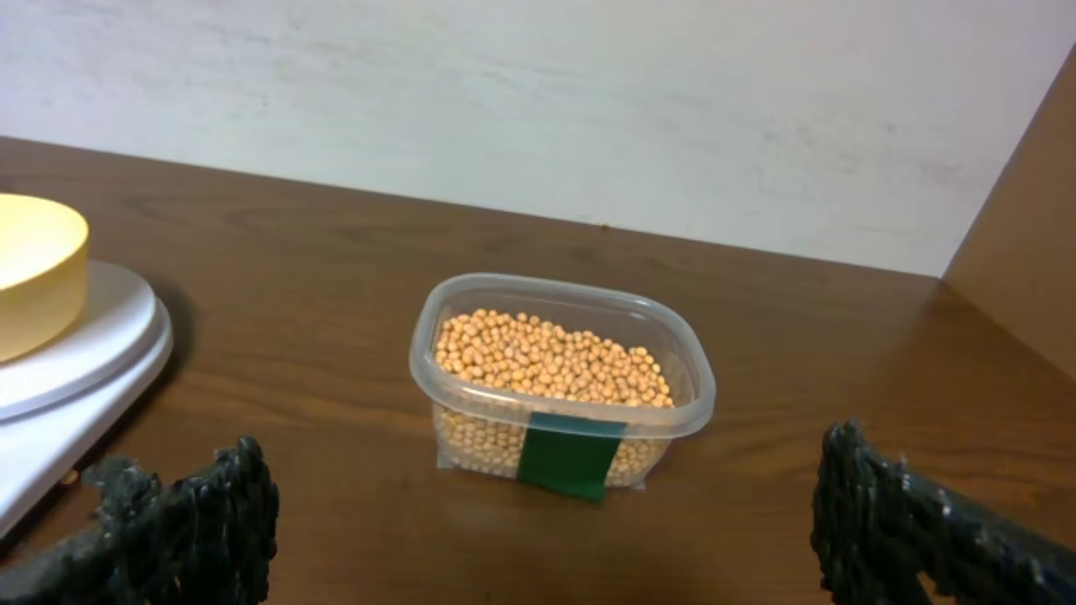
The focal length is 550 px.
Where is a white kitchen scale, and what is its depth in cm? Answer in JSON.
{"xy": [73, 384], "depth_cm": 26.3}
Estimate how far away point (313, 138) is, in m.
0.57
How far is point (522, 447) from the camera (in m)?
0.27
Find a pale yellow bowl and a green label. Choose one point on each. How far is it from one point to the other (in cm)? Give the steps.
Pale yellow bowl: pixel (42, 227), depth ≈ 29.5 cm
Green label: pixel (565, 461), depth ≈ 27.6 cm
Gap across the image ≈ 30.9 cm
Depth gap = 29.5 - 27.6 = 1.9 cm
Straight-line distance = sqrt(gap across the image^2 + depth gap^2) = sqrt(30.9^2 + 1.9^2) = 31.0 cm
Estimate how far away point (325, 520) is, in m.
0.26
